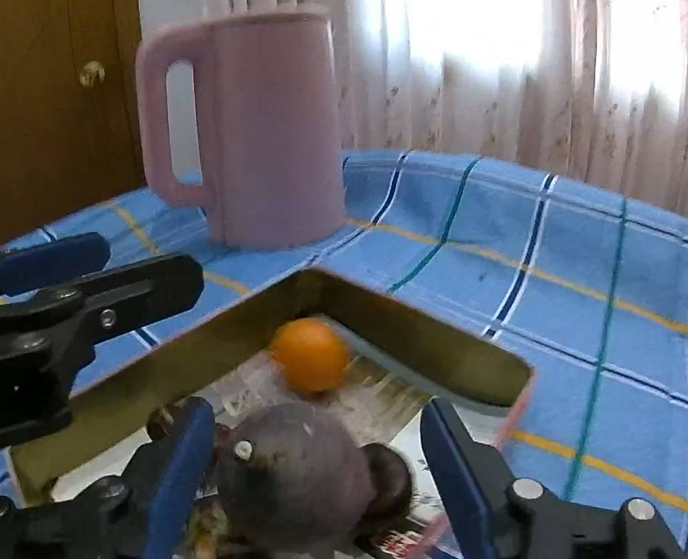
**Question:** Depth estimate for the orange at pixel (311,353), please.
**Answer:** 205 mm or so.

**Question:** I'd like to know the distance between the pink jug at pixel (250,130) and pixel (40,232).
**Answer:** Around 258 mm.

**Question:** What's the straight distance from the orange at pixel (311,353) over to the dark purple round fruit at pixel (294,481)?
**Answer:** Around 100 mm.

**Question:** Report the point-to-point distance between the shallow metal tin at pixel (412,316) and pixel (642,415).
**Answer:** I get 154 mm.

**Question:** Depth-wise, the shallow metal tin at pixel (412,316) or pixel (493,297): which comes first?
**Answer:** The shallow metal tin at pixel (412,316), by the look of it.

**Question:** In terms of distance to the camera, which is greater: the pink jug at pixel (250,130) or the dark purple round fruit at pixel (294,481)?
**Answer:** The farther one is the pink jug.

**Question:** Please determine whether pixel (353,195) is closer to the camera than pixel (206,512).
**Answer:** Nope.

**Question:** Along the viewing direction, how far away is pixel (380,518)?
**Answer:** 136 mm.

